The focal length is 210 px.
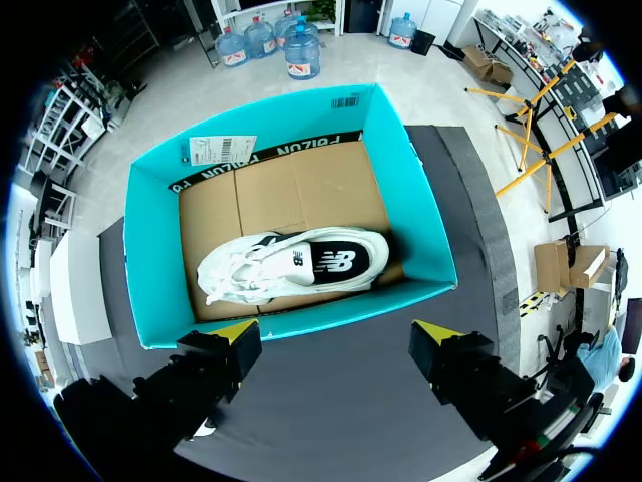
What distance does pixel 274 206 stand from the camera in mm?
351

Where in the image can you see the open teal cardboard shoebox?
(146, 270)

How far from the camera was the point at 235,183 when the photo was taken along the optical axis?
0.352 meters

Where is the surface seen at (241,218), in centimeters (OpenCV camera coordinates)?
(-16.8, -5.1, 34.5)

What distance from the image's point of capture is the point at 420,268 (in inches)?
10.70

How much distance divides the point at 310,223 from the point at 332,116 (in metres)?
0.179

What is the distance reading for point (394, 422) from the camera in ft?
1.014

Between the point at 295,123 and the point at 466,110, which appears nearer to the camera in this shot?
the point at 295,123

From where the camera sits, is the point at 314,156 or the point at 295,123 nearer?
the point at 295,123

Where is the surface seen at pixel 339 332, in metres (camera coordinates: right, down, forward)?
(0.006, 0.143, 0.332)

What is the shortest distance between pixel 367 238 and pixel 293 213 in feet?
0.521

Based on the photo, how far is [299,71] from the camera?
3.922 feet

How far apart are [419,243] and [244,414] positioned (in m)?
0.457

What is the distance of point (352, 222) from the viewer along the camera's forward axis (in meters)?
0.350

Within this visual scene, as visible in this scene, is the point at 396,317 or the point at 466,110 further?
the point at 466,110

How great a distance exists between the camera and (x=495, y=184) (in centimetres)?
123.1

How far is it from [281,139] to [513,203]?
1.755 meters

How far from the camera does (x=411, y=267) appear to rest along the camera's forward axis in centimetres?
30.1
